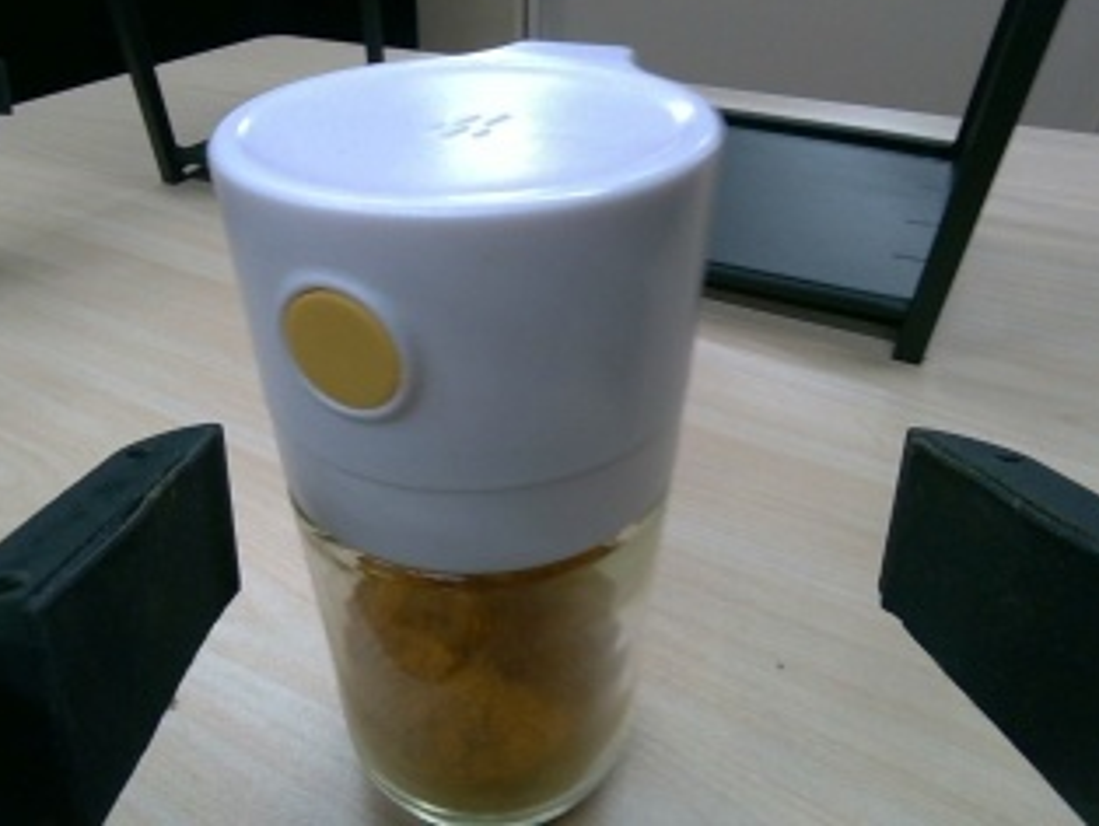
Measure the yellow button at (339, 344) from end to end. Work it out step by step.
Real size ≈ 1.6 cm
Endpoints: (293, 298), (389, 394)
Size in the image = √((389 - 293)² + (394 - 298)²) = 136 px
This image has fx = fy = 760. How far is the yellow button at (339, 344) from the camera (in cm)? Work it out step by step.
Depth = focal length · real size / size in the image = 760 · 1.6 / 136 = 8.9 cm
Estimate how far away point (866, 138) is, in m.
0.470
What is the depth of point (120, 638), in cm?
7.0
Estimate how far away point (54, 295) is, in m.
0.328
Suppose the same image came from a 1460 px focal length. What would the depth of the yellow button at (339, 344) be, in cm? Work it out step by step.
Depth = focal length · real size / size in the image = 1460 · 1.6 / 136 = 17.2 cm
